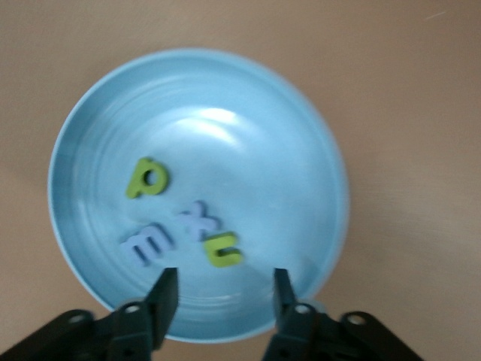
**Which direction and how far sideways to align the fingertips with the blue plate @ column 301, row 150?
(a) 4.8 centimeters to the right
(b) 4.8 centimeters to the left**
(a) 4.8 centimeters to the right

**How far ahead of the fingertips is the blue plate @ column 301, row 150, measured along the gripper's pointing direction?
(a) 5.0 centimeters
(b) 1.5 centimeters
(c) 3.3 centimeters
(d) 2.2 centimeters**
(c) 3.3 centimeters

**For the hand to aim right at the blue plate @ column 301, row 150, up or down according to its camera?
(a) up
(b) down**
(a) up

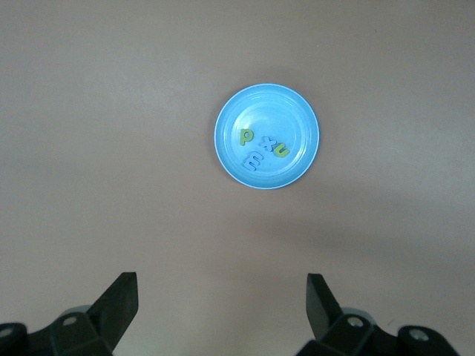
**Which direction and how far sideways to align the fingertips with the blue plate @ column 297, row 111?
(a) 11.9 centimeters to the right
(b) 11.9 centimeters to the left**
(a) 11.9 centimeters to the right

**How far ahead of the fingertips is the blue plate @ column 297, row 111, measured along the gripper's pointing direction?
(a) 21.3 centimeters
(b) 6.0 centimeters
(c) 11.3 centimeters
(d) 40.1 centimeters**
(d) 40.1 centimeters

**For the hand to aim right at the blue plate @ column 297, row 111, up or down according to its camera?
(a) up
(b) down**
(a) up

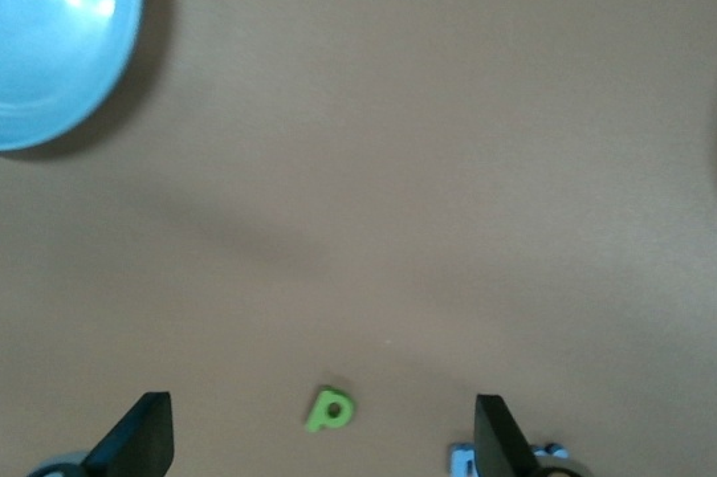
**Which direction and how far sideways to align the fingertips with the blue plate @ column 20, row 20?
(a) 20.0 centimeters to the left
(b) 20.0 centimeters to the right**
(a) 20.0 centimeters to the left

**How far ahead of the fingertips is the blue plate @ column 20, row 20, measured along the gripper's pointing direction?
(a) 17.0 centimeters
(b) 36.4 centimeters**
(a) 17.0 centimeters

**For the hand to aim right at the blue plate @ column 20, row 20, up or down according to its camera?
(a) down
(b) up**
(b) up

